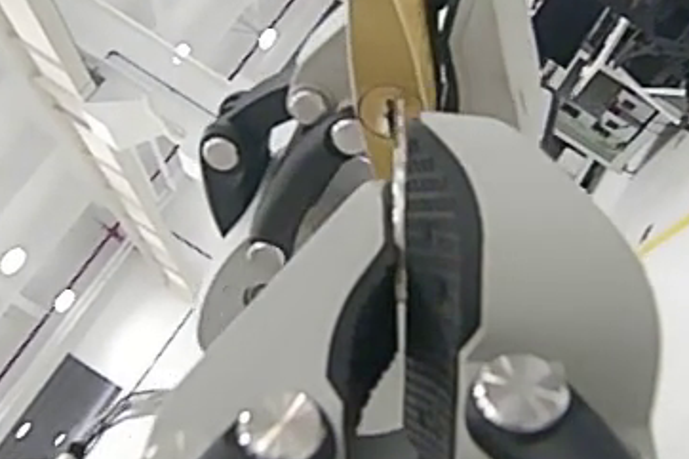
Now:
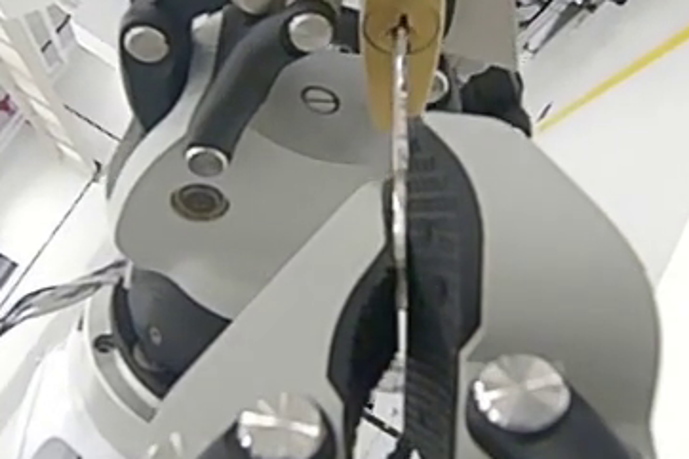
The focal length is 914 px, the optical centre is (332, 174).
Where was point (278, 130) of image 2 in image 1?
hidden
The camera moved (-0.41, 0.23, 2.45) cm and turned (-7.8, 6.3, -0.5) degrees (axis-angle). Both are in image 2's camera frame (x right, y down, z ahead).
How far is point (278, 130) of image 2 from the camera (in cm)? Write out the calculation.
In image 1: hidden, so can't triangulate
Estimated depth ≈ 22.0 cm
